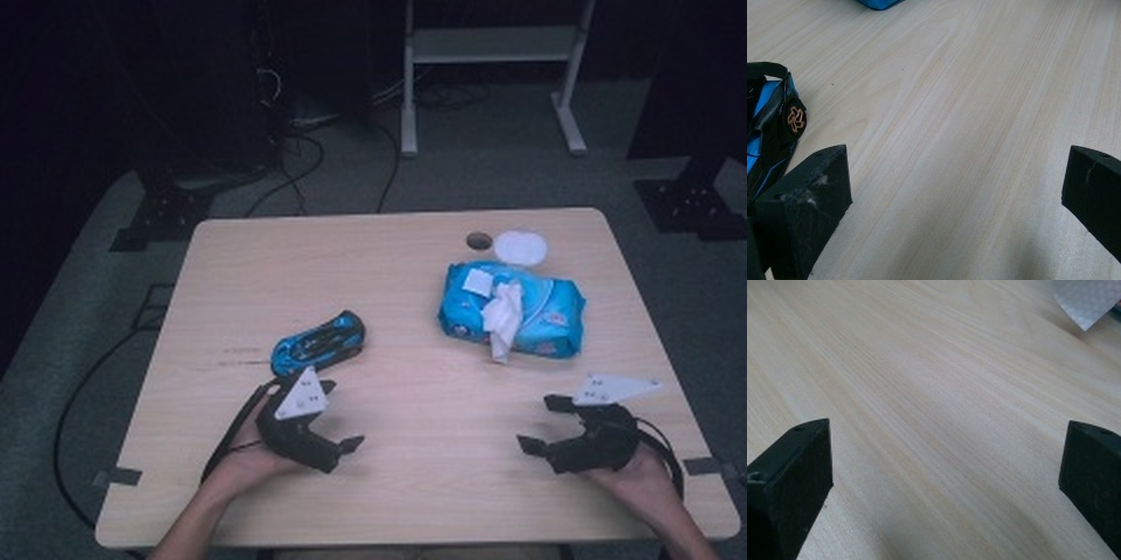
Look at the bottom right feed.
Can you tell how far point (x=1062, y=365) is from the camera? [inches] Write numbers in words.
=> six inches
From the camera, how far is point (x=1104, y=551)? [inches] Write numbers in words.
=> four inches
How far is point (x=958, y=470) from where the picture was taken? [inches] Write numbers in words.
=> five inches
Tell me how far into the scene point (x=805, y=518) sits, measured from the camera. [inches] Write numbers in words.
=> three inches
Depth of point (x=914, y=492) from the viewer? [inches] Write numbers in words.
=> five inches
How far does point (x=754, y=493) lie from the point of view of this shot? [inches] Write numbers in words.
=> two inches
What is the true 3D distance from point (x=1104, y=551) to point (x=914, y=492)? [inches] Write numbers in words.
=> three inches
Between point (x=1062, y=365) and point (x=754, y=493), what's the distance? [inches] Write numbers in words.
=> six inches
